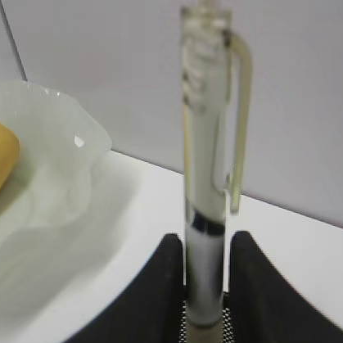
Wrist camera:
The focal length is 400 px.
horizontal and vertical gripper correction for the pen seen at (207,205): 0.000 meters left, 0.025 meters up
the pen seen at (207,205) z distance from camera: 0.102 meters
